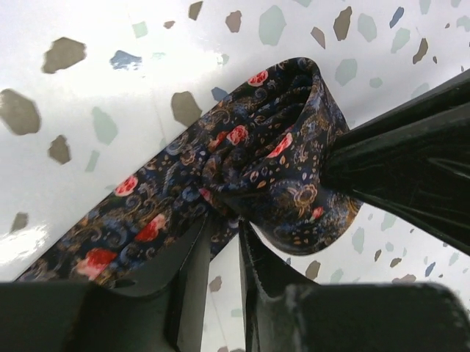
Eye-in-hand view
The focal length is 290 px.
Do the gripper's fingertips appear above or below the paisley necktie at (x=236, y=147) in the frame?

below

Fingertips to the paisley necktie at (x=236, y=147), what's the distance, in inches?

1.6 inches

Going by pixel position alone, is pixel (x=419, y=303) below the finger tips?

yes

